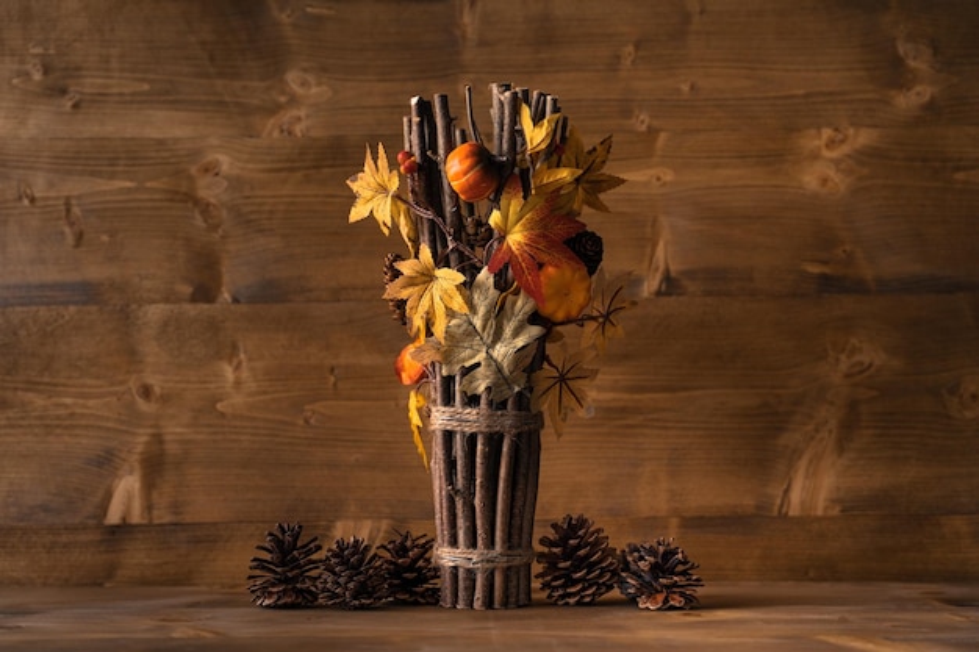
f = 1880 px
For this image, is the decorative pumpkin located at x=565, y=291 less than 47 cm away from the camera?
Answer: No.
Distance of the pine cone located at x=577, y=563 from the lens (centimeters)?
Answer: 121.2 cm.
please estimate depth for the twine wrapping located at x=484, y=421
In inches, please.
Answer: 45.4 in.
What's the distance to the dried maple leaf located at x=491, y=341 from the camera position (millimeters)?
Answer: 1148 mm.
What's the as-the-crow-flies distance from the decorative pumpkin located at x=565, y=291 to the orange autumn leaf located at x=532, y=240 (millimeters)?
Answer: 38 mm.
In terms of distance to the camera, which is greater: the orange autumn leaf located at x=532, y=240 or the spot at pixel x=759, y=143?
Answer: The spot at pixel x=759, y=143.
